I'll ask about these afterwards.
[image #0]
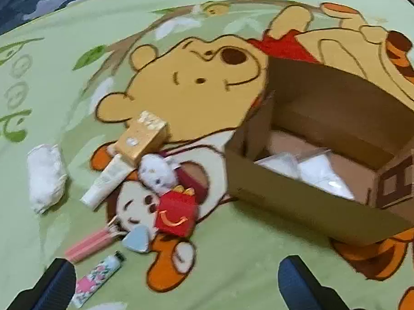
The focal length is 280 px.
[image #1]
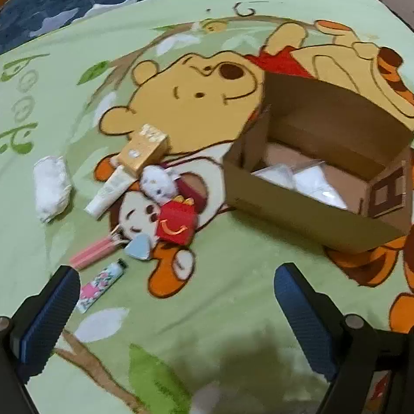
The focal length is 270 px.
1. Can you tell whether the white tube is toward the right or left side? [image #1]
Left
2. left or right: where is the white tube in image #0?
Left
